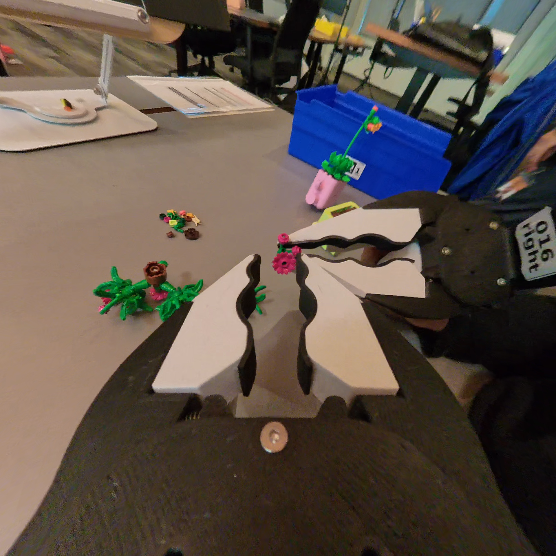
Operator: What's the depth to the spot at pixel (216, 428)? Tell me briefly.
Robot: From where the picture was taken, the spot at pixel (216, 428) is about 2.0 inches away.
Operator: What's the z-distance of the spot at pixel (252, 213) from the camera? Tell me briefly.
Robot: The range from the camera to the spot at pixel (252, 213) is 12.8 inches.
Operator: What depth does the camera see the spot at pixel (453, 362) at? Tell me briefly.
Robot: In camera coordinates, the spot at pixel (453, 362) has a depth of 10.3 inches.
Operator: Camera distance of the spot at pixel (324, 393)? Tell me briefly.
Robot: The z-distance from the camera to the spot at pixel (324, 393) is 2.8 inches.
